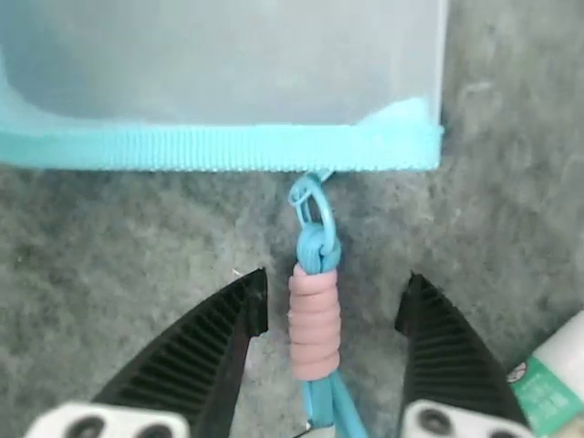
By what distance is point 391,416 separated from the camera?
0.143 meters

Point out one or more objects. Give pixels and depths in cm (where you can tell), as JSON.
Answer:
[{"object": "zipper pull ring", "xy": [310, 205]}, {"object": "pink bead", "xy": [312, 319], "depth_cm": 12.2}]

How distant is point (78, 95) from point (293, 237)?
8.4 centimetres

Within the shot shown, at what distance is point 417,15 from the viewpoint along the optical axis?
0.128m

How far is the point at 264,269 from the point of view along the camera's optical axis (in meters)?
0.135

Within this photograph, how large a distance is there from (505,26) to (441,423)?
0.118 meters

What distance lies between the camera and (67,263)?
5.49 inches

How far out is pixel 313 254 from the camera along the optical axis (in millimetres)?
126

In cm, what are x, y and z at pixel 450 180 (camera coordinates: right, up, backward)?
(4.9, 1.3, -13.4)

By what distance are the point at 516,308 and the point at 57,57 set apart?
0.172 metres

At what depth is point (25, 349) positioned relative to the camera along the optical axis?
143 millimetres

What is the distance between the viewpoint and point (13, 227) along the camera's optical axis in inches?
5.45

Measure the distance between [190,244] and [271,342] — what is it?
0.143 ft

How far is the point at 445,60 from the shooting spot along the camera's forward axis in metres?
0.130

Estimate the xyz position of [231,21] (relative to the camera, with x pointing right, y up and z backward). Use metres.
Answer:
(-0.022, 0.063, -0.131)
